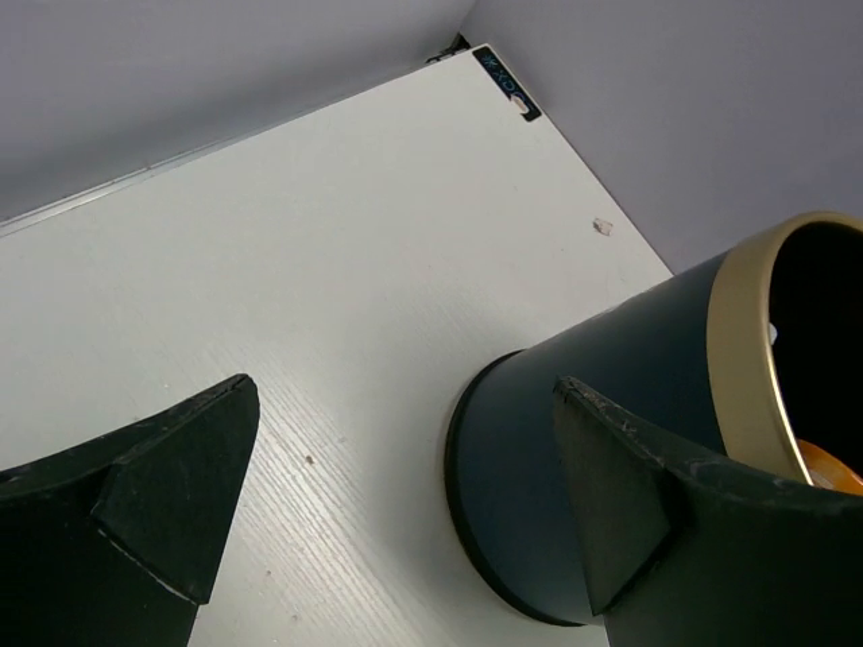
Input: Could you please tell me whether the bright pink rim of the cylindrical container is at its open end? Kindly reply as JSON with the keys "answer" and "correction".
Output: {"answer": "Yes, the rim is at the open end.", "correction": "The rim is tan, not bright pink."}
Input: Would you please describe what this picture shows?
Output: A dark blue cylindrical container with a tan rim is on a white surface beside pale grey walls, with the black fingers of a gripper in the foreground.
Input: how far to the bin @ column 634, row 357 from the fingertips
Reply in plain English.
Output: Straight-line range from the fingertips to the bin @ column 634, row 357: 16.9 centimetres.
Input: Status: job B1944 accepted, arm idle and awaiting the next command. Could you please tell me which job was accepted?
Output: Job B1944.
